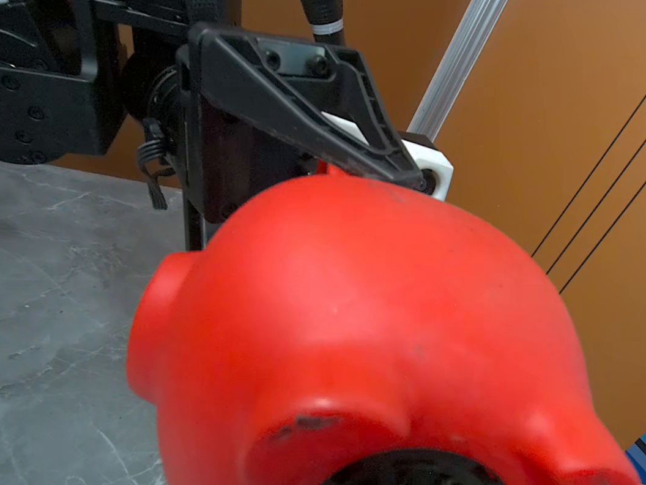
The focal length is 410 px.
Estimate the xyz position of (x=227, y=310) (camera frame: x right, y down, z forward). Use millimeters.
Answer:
(-17, 12, 83)

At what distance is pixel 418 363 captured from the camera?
0.227 ft

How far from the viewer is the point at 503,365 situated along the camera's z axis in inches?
2.77

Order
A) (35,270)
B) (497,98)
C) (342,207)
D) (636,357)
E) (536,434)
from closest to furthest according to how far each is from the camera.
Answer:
(536,434), (342,207), (35,270), (636,357), (497,98)

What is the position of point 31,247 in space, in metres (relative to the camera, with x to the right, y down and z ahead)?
(-0.268, 0.007, 0.463)

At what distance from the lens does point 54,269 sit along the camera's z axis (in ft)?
1.480

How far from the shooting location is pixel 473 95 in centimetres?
76.5

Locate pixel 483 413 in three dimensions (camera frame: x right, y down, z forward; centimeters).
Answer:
(2.9, 2.9, 6.9)

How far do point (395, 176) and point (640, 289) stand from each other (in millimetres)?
549

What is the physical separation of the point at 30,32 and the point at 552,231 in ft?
2.052

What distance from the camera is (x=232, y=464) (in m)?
0.078

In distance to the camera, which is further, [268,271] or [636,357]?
[636,357]

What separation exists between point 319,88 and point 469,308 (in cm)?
11.6

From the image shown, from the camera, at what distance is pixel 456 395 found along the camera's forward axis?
2.72 inches

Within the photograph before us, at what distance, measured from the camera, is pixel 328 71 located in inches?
6.68

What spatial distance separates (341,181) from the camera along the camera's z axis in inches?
3.99

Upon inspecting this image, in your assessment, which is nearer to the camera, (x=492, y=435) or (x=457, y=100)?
(x=492, y=435)

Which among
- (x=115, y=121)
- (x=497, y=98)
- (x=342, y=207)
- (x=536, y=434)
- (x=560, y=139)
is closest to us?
(x=536, y=434)

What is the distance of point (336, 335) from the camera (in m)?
0.070

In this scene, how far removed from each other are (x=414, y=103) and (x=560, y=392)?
2.627ft

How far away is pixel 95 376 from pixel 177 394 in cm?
32.8

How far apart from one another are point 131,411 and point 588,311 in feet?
1.867

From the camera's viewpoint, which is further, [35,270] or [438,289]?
[35,270]
